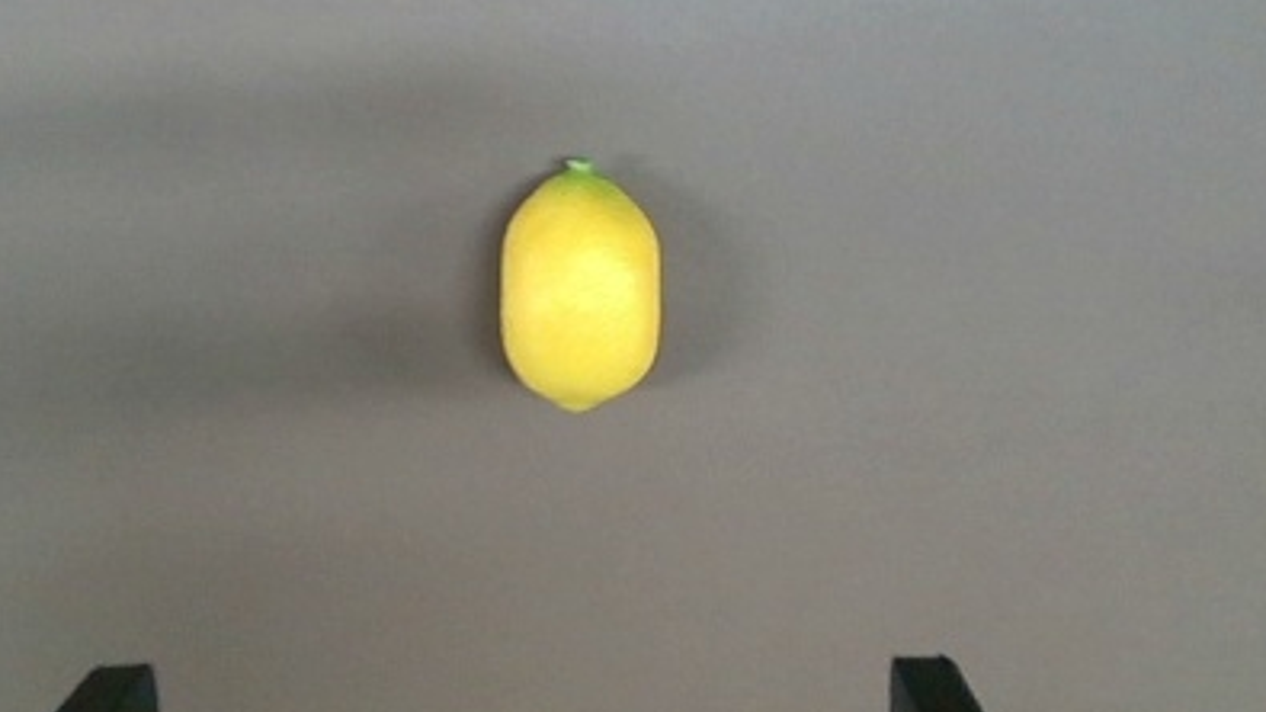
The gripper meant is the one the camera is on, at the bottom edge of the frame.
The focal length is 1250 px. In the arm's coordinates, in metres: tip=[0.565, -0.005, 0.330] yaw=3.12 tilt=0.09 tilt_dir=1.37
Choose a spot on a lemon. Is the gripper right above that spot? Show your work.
Lemon: pixel (581, 293)
Where the gripper would land: (584, 237)
Gap right in the picture ≈ -0.001 m
Gap up in the picture ≈ -0.020 m
Picture right, in the arm's axes = (cos(yaw), sin(yaw)) = (cos(3.12), sin(3.12)) = (-1.000, 0.022)
Picture up, in the arm's axes = (-sin(yaw), cos(yaw)) = (-0.022, -1.000)
Move = gap right · picture right + gap up · picture up = -0.001 · (-1.000, 0.022) + (-0.020) · (-0.022, -1.000) = (0.001, 0.020) m
Goal = tip + move = (0.565, -0.005) + (0.001, 0.020) = (0.566, 0.015) m
Length of the move = √(0.001² + 0.020²) = 0.02002 m
Lined up (within 0.02 m)? 0.02002 ≥ 0.02, so no
